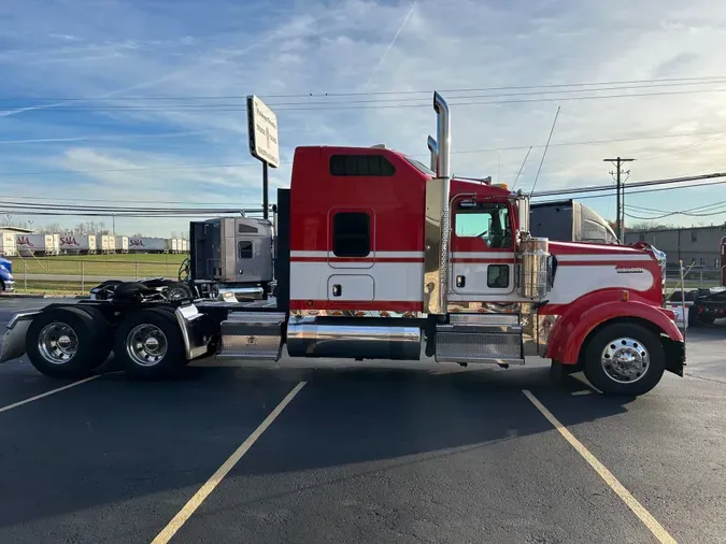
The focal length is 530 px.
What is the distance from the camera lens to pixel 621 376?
22.5 feet

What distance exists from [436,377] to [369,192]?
3.01 meters

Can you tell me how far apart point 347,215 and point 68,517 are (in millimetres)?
4629

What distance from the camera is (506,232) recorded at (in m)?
7.15

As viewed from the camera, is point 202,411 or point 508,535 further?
point 202,411

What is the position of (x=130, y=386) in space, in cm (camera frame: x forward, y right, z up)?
(754, -330, -163)

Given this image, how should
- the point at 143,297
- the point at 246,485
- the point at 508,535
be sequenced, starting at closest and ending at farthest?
the point at 508,535, the point at 246,485, the point at 143,297

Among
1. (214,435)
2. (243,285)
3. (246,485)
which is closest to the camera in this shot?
(246,485)

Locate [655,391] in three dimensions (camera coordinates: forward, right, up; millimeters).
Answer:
(7336, 4039, -1656)

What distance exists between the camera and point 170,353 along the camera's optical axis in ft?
25.4

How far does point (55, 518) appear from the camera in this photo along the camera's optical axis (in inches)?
147

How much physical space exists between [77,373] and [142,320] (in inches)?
52.9

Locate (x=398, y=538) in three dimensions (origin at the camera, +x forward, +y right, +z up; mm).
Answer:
(3477, 232, -1742)

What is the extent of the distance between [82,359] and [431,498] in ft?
20.2

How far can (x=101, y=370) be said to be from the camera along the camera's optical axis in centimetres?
858

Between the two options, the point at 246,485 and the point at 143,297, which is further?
the point at 143,297

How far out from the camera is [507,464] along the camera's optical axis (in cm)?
472

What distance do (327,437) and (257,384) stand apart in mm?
2509

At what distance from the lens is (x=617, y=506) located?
12.9ft

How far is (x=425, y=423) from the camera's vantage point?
5.87 m

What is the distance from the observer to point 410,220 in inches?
279

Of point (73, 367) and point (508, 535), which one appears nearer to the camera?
point (508, 535)

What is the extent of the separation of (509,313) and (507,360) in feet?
2.13
